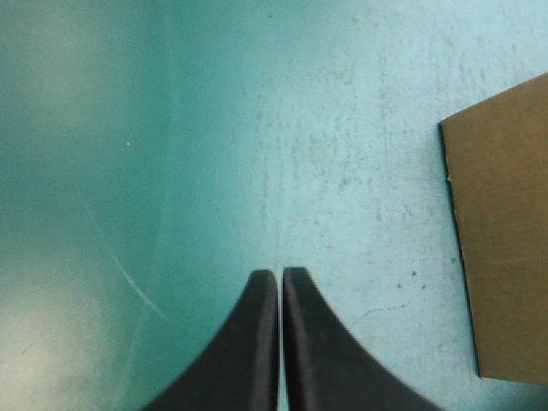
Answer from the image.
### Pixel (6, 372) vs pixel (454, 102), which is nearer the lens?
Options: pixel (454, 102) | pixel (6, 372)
pixel (6, 372)

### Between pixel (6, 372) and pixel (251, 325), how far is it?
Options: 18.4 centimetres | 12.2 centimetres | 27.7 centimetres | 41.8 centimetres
27.7 centimetres

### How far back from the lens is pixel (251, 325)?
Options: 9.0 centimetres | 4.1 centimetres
9.0 centimetres

